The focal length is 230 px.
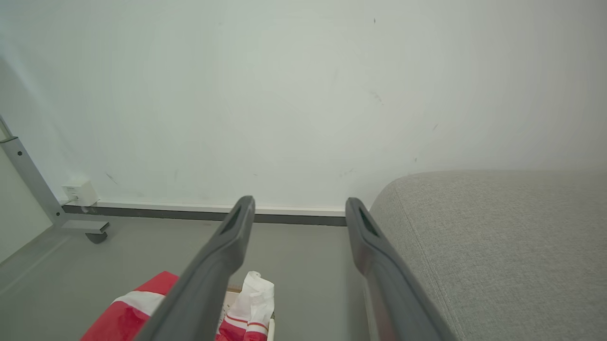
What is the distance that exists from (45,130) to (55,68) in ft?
0.809

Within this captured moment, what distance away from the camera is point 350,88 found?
582mm

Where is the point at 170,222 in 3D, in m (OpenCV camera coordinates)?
(-0.503, 0.130, 0.869)

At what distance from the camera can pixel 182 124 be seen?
0.684 meters

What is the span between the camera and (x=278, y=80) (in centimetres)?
59.3

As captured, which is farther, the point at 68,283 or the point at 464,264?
the point at 68,283

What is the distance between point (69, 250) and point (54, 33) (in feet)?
2.225

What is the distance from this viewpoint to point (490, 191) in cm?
33.5

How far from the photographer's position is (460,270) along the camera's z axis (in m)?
0.245

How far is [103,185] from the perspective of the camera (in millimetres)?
846

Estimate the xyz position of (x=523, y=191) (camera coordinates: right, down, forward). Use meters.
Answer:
(0.319, 0.005, 0.322)

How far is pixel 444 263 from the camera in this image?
0.261 m

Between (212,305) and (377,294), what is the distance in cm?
5.0

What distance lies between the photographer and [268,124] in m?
0.656

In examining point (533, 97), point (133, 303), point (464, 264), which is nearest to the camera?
point (464, 264)

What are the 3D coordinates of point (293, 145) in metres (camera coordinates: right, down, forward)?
(-0.028, -0.125, 0.680)

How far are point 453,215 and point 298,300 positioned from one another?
430 millimetres

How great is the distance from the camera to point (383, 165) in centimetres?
68.1

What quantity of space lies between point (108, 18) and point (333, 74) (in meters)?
0.588

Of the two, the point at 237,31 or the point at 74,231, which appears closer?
the point at 237,31

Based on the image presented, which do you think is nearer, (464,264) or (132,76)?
(464,264)

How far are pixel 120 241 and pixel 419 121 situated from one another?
1025 mm

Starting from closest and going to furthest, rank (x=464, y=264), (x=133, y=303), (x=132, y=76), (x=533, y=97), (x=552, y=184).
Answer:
(x=464, y=264) → (x=552, y=184) → (x=133, y=303) → (x=533, y=97) → (x=132, y=76)
